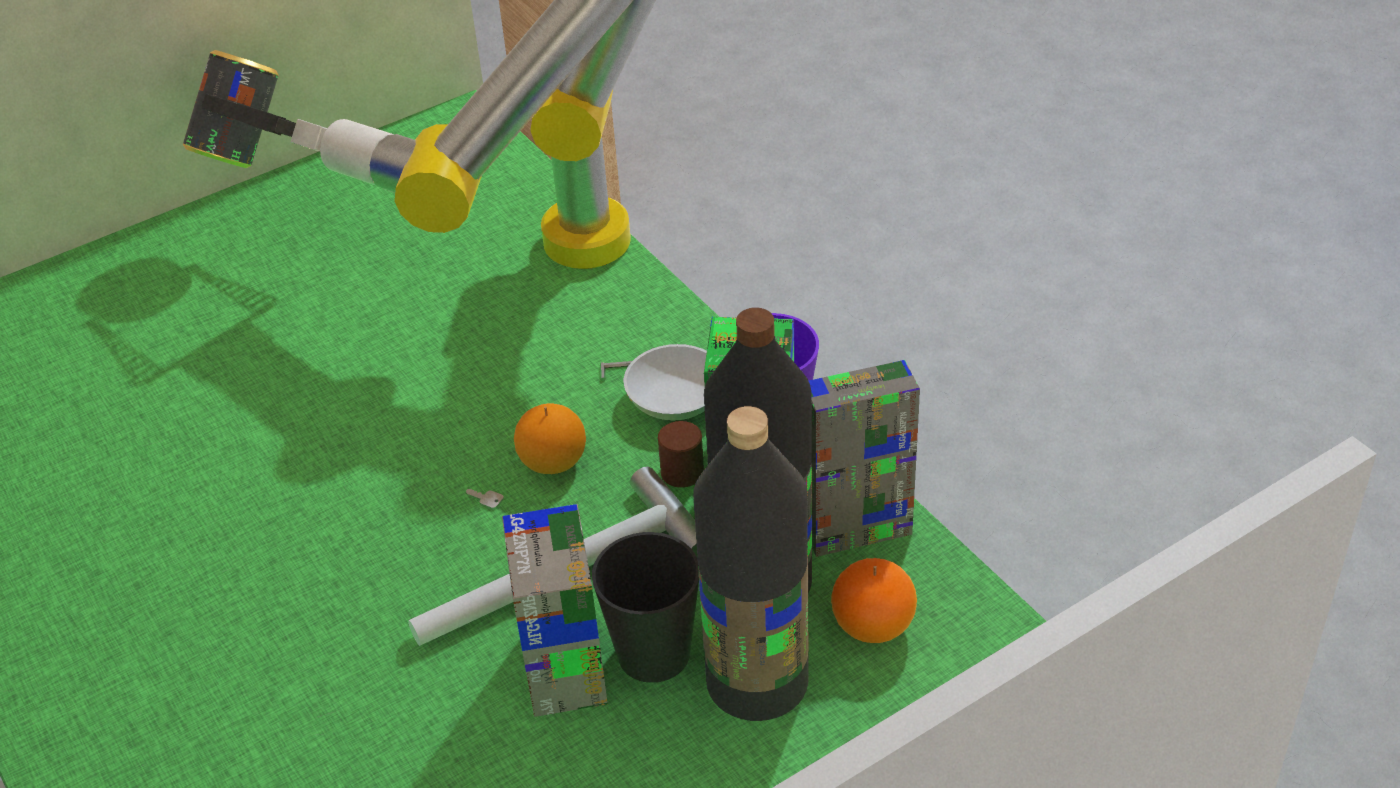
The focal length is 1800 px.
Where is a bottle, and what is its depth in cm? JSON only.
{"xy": [753, 573], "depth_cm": 138.4}
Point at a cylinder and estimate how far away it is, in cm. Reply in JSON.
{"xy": [680, 453], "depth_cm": 168.2}
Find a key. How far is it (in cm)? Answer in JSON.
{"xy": [487, 498], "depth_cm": 171.2}
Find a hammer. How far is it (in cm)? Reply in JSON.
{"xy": [499, 590], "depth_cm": 160.1}
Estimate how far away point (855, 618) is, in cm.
153.0
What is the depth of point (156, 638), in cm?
160.9
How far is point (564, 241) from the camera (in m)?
1.942
